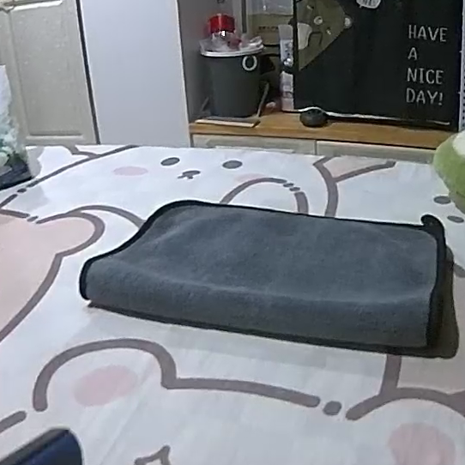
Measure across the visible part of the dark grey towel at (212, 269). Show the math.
Actual span: about 29.9 cm
Endpoints: (87, 261), (444, 285)
Span in the image = sqrt((444 - 87)^2 + (285 - 261)^2) = 358 px
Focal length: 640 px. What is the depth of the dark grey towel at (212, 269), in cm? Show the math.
Distance from the camera = focal length * actual span / span in the image = 640 * 29.9 / 358 = 53.5 cm
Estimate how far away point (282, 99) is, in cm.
245.9
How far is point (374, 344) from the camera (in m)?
0.478
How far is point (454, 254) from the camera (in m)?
0.584
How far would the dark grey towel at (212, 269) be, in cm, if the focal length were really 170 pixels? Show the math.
Distance from the camera = focal length * actual span / span in the image = 170 * 29.9 / 358 = 14.2 cm
